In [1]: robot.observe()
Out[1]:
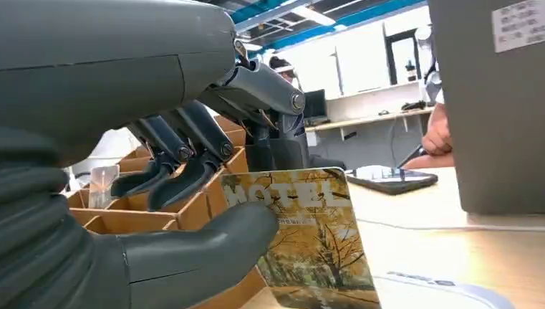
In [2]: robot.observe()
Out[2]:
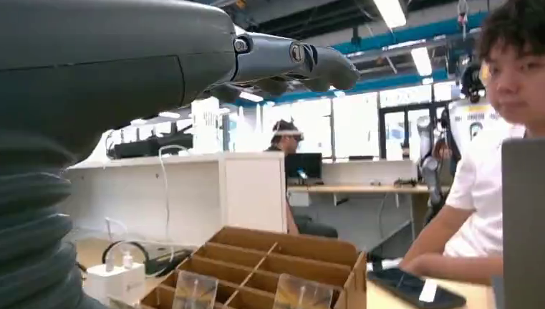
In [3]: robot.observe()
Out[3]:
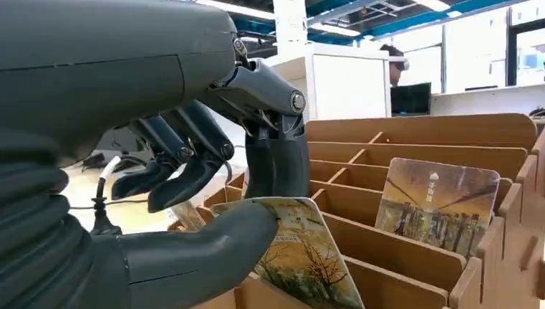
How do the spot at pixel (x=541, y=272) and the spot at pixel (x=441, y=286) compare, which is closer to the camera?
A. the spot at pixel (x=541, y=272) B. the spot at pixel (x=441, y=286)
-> B
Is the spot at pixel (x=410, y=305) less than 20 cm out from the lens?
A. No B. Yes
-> B
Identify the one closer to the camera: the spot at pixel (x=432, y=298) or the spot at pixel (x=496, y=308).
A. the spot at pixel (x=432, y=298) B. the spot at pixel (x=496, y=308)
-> A
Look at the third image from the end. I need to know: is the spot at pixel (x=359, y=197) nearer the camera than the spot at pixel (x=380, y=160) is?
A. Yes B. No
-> A
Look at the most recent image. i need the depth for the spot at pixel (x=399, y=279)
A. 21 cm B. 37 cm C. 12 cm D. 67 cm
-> C
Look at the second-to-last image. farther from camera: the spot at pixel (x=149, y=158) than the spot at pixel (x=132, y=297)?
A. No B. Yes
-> B
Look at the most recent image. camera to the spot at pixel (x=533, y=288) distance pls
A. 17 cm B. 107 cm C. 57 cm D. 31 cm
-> A
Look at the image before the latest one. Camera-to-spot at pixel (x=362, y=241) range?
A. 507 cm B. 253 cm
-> B
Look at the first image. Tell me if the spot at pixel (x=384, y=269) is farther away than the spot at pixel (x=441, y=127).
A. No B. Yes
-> A
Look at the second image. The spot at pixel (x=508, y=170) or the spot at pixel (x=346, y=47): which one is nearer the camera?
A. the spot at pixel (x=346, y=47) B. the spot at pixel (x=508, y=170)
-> B
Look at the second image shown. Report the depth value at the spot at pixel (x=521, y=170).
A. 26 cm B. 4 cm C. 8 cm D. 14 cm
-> A
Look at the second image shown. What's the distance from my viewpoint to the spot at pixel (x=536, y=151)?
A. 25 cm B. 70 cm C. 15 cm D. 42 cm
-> A
